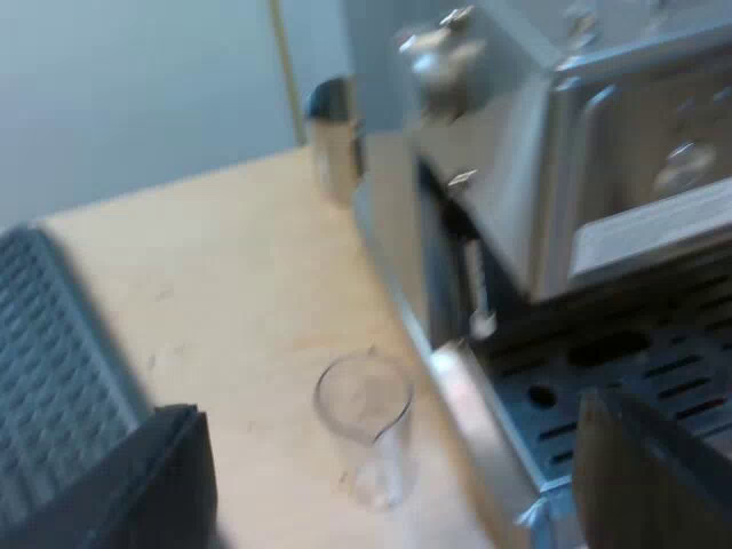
Is the point at <227, 182> nearer the camera than the point at <630, 372> is? Answer yes or no.
no
Depth to the point at <444, 358>, please. Tell me briefly.
Approximately 452 mm.
Estimate the distance from the camera to the point at <598, 195>. Tell me briefly.
About 220 mm from the camera.
Estimate how far the point at <630, 372> lies from the point at <165, 90> in the physical scene. Tell me briefly.
~807 mm
Let me know the depth of the point at <165, 90>. Tell me briefly.
Its depth is about 1001 mm.
am i right that the point at <398, 133> is further from camera than the point at <460, 331>
Answer yes or no.
no
Estimate the real-world distance between the point at <398, 133> and the point at <444, 358>. Tell me briefly.
My estimate is 159 mm.
